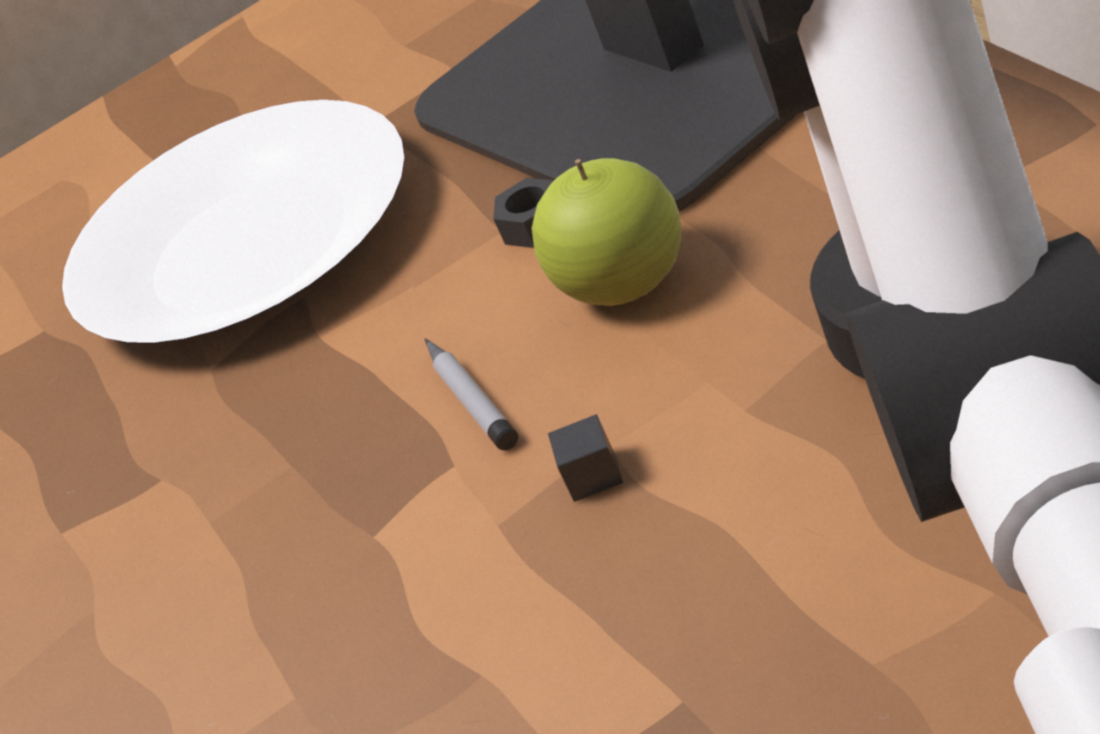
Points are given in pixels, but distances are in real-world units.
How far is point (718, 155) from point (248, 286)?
25.5cm

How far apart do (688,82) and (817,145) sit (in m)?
0.254

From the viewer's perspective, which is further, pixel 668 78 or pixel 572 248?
pixel 668 78

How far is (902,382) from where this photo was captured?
0.546 metres

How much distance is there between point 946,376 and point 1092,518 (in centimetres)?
6.7

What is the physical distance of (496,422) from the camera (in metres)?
0.808

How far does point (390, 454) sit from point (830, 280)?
0.213 metres

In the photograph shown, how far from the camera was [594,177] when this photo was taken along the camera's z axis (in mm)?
827

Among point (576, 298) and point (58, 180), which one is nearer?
point (576, 298)

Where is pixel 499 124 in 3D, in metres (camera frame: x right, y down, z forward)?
(-0.027, -0.129, 0.989)

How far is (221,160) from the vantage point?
1.052m

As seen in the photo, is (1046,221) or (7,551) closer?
(1046,221)

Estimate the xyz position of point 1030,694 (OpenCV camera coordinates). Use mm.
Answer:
(116, 79, 449)

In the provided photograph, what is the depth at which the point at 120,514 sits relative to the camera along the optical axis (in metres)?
0.869

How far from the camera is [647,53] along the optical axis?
97.6 centimetres

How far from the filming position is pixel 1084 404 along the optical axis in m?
0.525

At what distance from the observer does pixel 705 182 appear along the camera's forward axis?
89.4 cm

